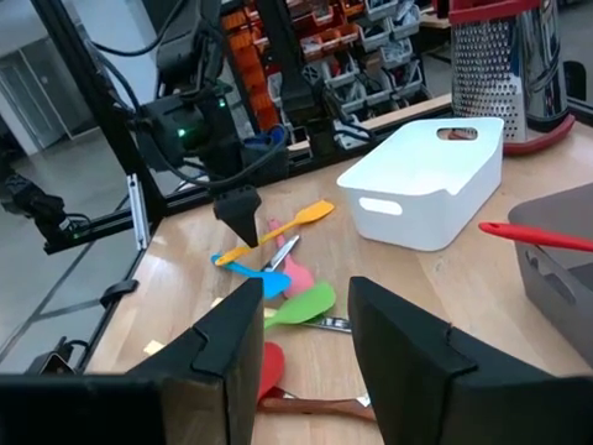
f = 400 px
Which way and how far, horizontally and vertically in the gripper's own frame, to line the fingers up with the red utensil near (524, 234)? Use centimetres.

right: 17.6 cm; down: 5.1 cm

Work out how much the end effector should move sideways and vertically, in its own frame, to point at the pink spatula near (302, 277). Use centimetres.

right: 3.3 cm; down: 17.8 cm

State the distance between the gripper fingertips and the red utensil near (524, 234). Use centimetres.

25.0 cm

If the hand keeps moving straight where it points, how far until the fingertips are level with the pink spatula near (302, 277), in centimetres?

34.2 cm

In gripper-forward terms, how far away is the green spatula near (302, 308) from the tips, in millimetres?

276 mm

